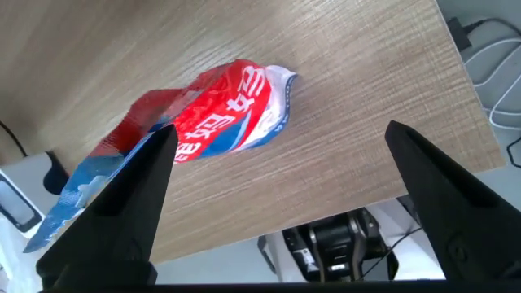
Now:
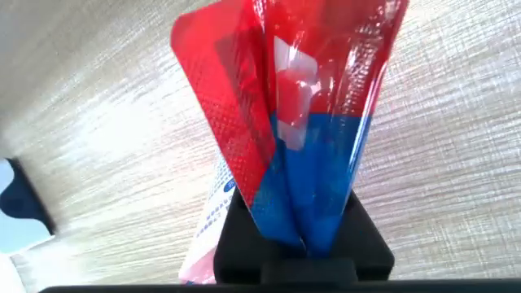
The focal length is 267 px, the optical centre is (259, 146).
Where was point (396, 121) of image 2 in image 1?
[303, 91]
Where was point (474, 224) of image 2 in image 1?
[361, 155]
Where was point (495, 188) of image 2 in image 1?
[368, 128]
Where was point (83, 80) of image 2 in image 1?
[97, 85]
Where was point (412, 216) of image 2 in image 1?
[323, 155]
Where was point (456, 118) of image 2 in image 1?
[337, 85]
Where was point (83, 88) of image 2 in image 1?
[97, 91]
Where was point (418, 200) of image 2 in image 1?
[325, 143]
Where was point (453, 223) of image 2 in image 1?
[348, 156]
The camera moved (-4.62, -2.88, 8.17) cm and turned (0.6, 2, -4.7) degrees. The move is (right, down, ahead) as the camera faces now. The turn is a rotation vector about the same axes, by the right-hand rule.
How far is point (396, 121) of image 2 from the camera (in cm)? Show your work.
Same point in image 1: (303, 91)
Lens distortion: small
With the camera's turn undone = (303, 91) rotated by (-0.6, -2, 4.7) degrees = (298, 98)
Parallax in x = 298 − 396 = -98 px
Pixels from centre = 298 − 259 = 39 px
Depth = (focal length × move right − pixels from centre × move ahead) / parallax = (267 × (-4.62) − 39 × 8.17) / (-98) = (-1233.54 − 318.63) / (-98) = -1552.17 / (-98) = 15.8 cm
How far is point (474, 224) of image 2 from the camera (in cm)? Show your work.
Same point in image 1: (361, 155)
Lens distortion: small
With the camera's turn undone = (361, 155) rotated by (-0.6, -2, 4.7) degrees = (349, 166)
Parallax in x = 349 − 474 = -125 px
Pixels from centre = 349 − 259 = 90 px
Depth = (focal length × move right − pixels from centre × move ahead) / parallax = (267 × (-4.62) − 90 × 8.17) / (-125) = (-1233.54 − 735.3) / (-125) = -1968.84 / (-125) = 15.8 cm
